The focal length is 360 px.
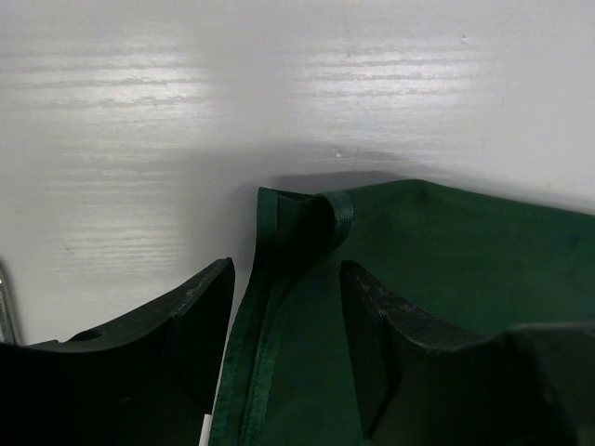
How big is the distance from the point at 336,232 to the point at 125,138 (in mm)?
92

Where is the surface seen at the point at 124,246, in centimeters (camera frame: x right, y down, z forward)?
(-7.6, 0.8, 15.6)

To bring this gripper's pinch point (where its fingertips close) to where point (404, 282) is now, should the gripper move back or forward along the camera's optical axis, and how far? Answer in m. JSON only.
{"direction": "forward", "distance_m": 0.031}

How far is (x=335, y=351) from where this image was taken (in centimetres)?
18.5

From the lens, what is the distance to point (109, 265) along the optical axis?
158 mm

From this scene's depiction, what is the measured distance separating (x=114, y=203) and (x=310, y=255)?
0.085 m

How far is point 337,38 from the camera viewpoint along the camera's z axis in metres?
0.138

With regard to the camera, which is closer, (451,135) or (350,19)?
(350,19)

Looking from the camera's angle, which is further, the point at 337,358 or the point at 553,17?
the point at 337,358

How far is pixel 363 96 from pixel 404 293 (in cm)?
9.6

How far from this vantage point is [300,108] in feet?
0.476

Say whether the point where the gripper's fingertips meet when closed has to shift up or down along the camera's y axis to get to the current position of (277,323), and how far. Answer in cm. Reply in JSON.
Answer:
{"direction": "down", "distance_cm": 3.0}

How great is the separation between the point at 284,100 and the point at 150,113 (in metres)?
0.052

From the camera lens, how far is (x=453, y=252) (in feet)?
0.592

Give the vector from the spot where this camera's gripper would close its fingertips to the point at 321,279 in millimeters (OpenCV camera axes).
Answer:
(16, 8, 24)

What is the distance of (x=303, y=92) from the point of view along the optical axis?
14.3 centimetres

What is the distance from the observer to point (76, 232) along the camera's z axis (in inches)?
5.93

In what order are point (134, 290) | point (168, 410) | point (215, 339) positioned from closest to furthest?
point (168, 410)
point (215, 339)
point (134, 290)

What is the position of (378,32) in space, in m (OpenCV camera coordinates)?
(0.030, -0.075, 0.139)

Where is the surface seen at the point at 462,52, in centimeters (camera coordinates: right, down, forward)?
(6.6, -7.1, 14.6)

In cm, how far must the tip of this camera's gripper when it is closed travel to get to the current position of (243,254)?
2.6

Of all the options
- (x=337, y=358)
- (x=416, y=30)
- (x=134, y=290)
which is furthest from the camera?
(x=337, y=358)

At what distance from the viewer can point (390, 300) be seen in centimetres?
9.9

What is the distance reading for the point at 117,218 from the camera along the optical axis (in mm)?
151

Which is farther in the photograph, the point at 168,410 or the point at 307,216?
the point at 307,216

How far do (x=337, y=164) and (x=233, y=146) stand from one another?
44 mm

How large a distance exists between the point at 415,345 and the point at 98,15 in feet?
0.470
